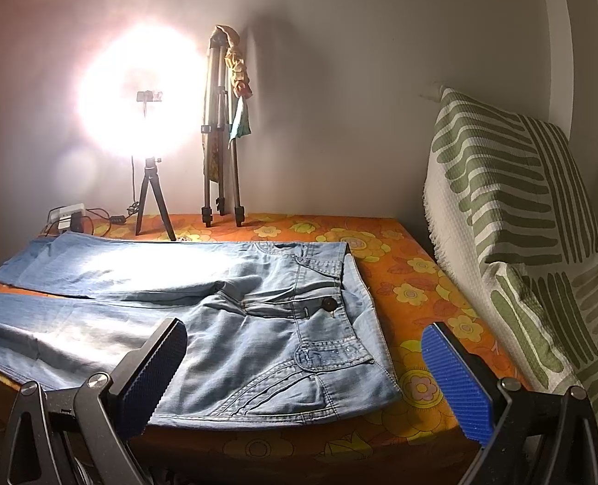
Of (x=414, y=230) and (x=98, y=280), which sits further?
(x=414, y=230)

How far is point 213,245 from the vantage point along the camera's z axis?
60.8 cm

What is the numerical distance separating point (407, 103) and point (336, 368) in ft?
2.33

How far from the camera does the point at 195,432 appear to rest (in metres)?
0.23

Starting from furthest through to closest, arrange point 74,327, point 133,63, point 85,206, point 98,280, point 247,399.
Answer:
1. point 85,206
2. point 133,63
3. point 98,280
4. point 74,327
5. point 247,399

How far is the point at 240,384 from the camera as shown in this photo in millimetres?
296

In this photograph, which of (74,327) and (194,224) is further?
(194,224)

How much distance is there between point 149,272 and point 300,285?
305 mm

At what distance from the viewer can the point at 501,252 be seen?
47.7 cm

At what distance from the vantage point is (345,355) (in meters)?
0.33

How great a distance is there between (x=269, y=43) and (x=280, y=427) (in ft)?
2.60

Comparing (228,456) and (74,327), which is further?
(74,327)

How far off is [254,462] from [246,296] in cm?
26.7

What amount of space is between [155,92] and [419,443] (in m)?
0.85

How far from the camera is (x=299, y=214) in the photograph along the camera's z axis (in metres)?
0.82

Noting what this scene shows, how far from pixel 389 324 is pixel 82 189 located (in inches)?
37.74

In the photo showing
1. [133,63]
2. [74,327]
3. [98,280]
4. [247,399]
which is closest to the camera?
[247,399]

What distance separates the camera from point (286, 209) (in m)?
0.81

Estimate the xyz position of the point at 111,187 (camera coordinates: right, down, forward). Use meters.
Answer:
(-0.586, -0.175, 0.731)

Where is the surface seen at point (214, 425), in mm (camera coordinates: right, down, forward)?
(-84, 182, 229)

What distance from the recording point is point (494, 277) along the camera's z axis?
0.47 metres

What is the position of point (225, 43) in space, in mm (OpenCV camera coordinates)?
(-186, -500, 565)

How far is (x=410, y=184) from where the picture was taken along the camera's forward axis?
0.80m
